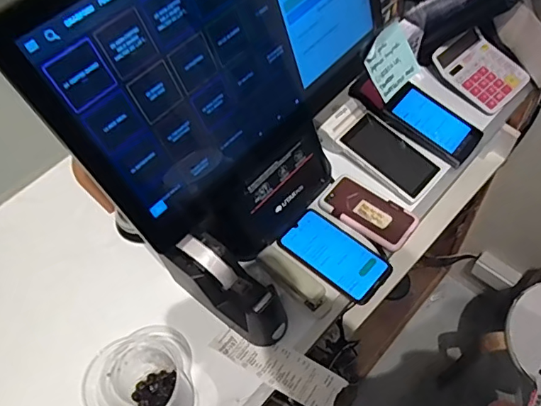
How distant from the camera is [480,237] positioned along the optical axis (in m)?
1.215

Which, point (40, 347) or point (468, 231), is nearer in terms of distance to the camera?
point (40, 347)

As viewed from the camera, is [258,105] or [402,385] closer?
[258,105]

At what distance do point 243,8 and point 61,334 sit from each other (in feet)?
1.526

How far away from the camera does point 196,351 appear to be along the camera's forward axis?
0.623 metres

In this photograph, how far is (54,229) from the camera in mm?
748

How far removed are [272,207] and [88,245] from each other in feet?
0.906

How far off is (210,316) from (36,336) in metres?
0.219

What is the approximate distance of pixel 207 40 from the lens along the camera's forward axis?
44.9 cm

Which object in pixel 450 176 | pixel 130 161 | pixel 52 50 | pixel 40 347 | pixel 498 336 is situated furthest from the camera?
pixel 498 336

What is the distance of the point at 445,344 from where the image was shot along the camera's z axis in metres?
1.347

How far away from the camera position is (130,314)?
66.5 cm

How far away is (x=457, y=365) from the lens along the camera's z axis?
1.278 meters

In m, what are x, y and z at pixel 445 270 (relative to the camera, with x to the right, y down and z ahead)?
(0.531, 0.204, 1.389)

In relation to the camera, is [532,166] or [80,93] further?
[532,166]

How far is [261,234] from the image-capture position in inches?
25.69

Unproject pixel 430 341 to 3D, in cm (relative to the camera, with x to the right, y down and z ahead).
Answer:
(48.6, 42.2, 137.7)

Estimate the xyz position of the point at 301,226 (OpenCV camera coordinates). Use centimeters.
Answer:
(4.7, 3.5, 69.7)

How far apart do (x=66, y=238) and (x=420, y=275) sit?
974mm

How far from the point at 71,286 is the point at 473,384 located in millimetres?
1076

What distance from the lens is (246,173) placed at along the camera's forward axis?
596 mm

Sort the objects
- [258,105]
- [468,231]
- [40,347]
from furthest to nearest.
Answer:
1. [468,231]
2. [40,347]
3. [258,105]

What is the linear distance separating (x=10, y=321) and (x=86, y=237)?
0.143 meters
